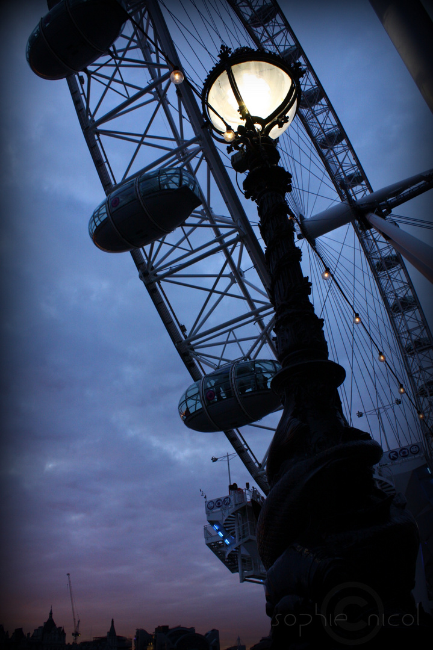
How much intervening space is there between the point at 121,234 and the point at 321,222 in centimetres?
759

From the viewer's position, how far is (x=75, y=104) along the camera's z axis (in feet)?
52.7

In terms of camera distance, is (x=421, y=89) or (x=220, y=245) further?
(x=220, y=245)

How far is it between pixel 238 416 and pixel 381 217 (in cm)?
831

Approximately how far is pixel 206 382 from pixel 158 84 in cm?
1040

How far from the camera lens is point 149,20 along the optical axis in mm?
14602

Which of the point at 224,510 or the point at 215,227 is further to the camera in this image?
the point at 224,510

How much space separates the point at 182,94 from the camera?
1373 cm

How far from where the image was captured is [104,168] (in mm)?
16250

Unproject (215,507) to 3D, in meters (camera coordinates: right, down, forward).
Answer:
(-0.08, 11.97, 27.06)

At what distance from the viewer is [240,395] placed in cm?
1298

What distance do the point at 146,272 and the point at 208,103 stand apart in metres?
13.3

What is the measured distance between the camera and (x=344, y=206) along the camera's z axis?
50.0ft

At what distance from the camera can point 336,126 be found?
26.1 meters

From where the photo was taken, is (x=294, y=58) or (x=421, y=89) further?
(x=294, y=58)

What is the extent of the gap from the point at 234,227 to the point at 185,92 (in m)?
4.63

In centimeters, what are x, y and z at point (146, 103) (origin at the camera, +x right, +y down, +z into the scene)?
(-260, -827, 1535)

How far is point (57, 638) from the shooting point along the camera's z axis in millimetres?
14797

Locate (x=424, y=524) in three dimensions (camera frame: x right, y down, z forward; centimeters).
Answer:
(1410, 1351, 2788)

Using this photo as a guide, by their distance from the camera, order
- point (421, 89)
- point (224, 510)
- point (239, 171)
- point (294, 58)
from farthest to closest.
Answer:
point (224, 510)
point (294, 58)
point (239, 171)
point (421, 89)

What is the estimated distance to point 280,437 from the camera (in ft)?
8.05

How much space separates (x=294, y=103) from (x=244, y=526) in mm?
25336

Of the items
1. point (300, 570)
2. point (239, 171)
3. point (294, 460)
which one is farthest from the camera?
point (239, 171)
